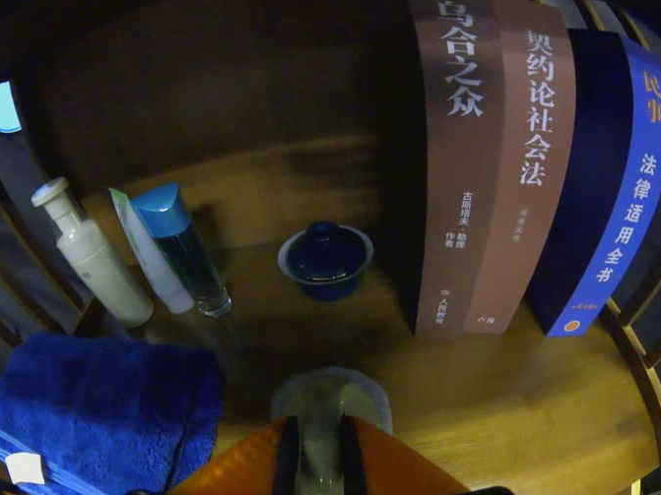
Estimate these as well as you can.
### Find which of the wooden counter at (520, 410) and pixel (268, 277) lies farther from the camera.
pixel (268, 277)

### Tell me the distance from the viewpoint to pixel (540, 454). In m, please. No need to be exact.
0.13 m

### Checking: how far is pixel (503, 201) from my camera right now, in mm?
142 mm

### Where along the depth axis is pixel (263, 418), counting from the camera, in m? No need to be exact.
0.18 m

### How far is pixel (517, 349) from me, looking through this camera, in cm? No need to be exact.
20 cm

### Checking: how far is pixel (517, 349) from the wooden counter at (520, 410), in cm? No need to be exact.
6 cm

